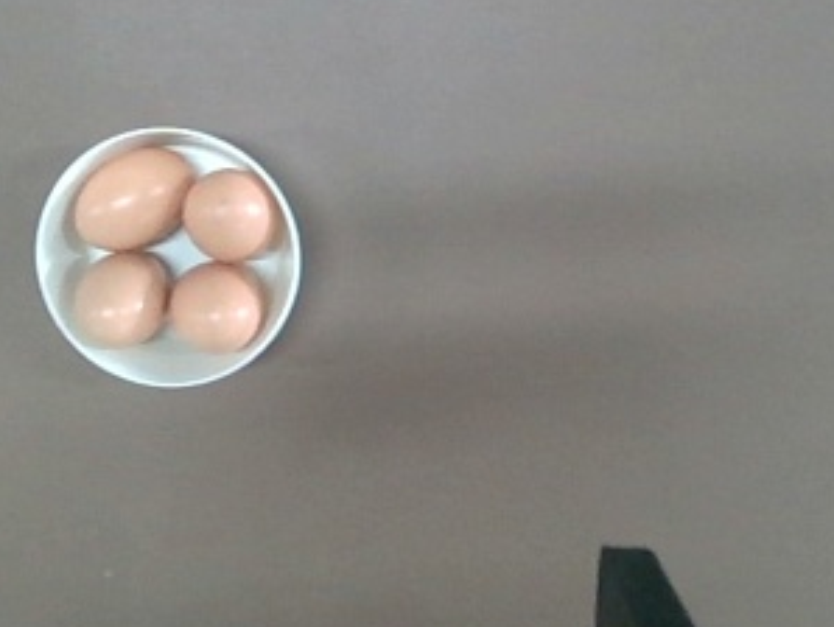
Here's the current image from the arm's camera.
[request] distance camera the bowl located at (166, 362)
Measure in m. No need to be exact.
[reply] About 0.50 m.
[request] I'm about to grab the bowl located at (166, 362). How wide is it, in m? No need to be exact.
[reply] I'd say 0.12 m.
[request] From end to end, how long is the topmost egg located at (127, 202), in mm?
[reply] I make the topmost egg located at (127, 202) about 58 mm.
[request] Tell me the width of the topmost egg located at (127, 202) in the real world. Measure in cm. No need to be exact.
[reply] My estimate is 4 cm.
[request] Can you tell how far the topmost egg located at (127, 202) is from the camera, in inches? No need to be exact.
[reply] The camera is 19 in from the topmost egg located at (127, 202).
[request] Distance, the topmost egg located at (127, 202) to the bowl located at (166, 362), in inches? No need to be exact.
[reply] Just about 3 in.
